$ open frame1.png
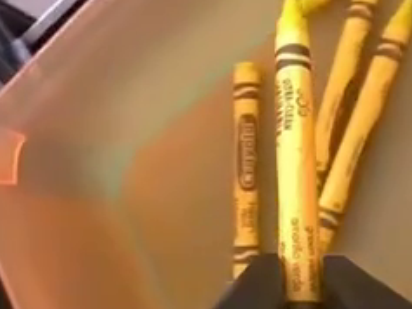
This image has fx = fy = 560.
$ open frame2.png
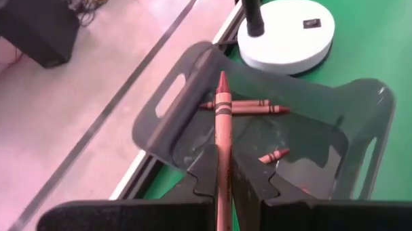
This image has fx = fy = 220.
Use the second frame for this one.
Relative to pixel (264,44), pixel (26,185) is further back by 109.6 cm.
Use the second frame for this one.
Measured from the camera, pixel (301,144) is 24.1 cm away.
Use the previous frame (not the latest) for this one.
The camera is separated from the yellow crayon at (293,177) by 10.9 cm.
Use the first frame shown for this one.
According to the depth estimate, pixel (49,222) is 19.7 cm from the camera.
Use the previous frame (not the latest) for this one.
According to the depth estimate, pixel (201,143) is 21.8 cm from the camera.
